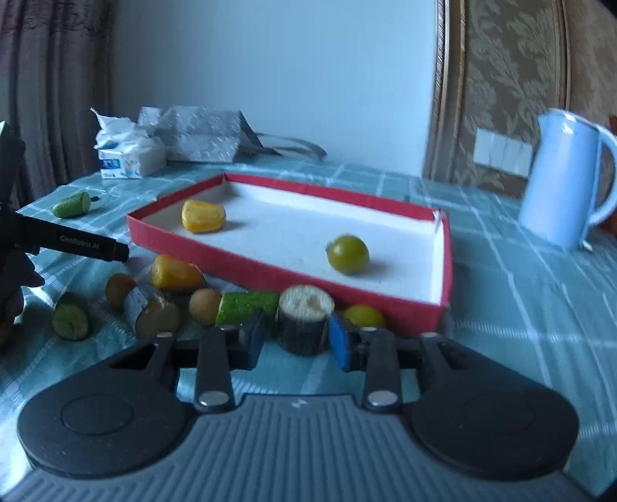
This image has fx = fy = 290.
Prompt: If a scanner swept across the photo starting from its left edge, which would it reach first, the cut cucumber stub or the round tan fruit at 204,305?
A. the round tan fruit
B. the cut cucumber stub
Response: B.

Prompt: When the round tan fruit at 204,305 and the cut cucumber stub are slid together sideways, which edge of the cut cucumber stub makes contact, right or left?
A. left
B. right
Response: B.

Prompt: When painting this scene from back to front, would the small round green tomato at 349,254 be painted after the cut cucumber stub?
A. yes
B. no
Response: B.

